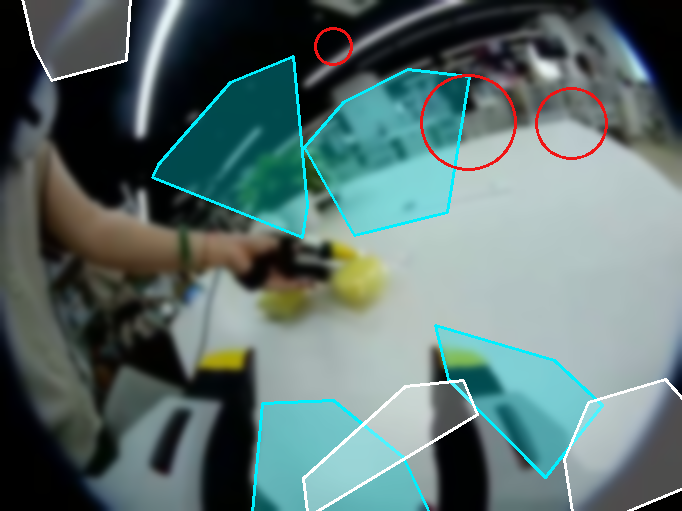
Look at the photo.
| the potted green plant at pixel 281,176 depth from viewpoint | 742 millimeters. |
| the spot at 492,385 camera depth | 60 millimeters. |
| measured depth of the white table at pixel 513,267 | 219 millimeters. |
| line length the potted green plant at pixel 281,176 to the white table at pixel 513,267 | 732 millimeters. |
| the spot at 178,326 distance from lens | 769 millimeters. |
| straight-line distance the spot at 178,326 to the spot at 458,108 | 3192 millimeters. |
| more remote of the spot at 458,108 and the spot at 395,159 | The spot at 395,159. |
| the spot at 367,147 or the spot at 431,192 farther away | The spot at 367,147. |
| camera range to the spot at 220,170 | 4952 millimeters. |
